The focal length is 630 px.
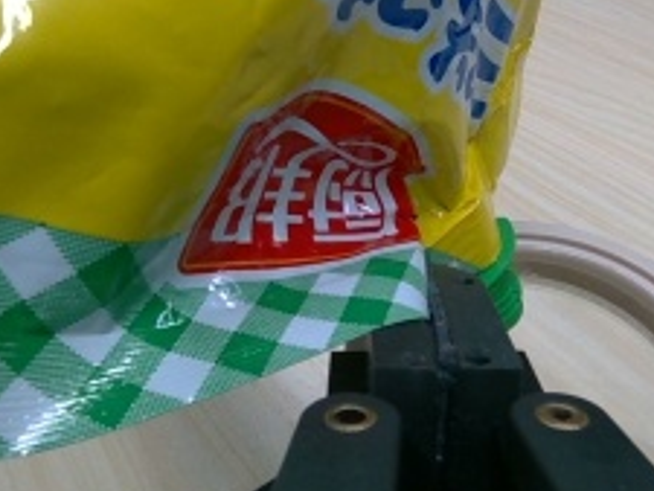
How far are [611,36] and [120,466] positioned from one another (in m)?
0.398

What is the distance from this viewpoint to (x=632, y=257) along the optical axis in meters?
0.134

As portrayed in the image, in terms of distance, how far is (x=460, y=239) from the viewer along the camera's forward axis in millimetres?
113

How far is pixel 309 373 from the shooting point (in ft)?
0.741

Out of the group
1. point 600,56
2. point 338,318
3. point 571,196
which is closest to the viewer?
point 338,318

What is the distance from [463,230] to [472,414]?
4.3 cm

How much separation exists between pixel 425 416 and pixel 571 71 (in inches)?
14.18

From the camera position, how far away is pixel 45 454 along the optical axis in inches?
8.06

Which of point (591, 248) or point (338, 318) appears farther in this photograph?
point (591, 248)

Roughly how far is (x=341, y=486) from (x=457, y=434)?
22 mm

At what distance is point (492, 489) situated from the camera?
0.252ft

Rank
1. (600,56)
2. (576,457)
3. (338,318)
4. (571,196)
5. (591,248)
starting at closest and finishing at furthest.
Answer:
(576,457) < (338,318) < (591,248) < (571,196) < (600,56)

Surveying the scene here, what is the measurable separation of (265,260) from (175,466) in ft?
0.438

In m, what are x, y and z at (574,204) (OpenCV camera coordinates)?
(0.117, -0.019, 0.293)

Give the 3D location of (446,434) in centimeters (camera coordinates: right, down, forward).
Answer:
(1.5, 2.4, 7.8)

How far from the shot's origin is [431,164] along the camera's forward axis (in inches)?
3.93

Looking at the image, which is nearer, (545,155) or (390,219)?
(390,219)

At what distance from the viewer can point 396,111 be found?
92mm

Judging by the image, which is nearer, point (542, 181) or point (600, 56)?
point (542, 181)

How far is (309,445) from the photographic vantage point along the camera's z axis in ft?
0.220

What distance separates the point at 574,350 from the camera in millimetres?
231

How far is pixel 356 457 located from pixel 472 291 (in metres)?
0.040

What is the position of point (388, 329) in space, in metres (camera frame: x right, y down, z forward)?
(0.009, 0.012, 0.089)
